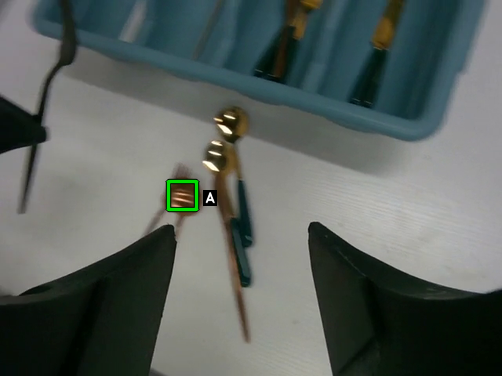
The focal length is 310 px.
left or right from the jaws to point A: Left.
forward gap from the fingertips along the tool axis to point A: 16.4 cm.
